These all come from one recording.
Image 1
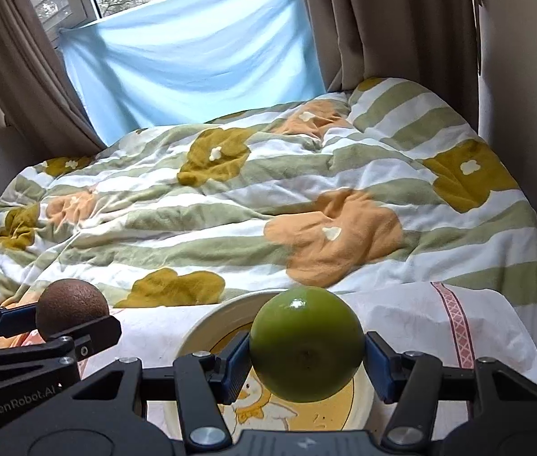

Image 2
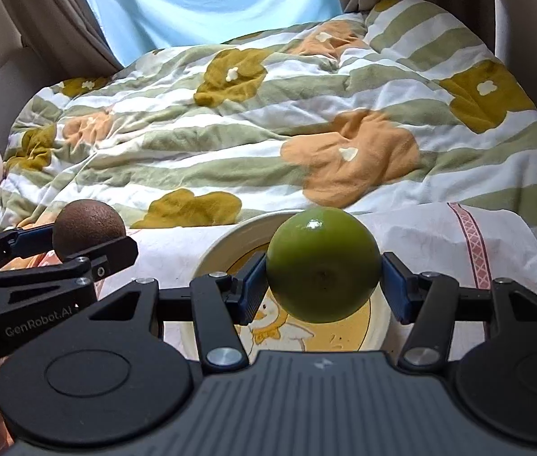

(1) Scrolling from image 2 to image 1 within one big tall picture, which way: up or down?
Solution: up
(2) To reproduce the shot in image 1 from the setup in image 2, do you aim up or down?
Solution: up
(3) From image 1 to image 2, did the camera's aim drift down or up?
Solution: down
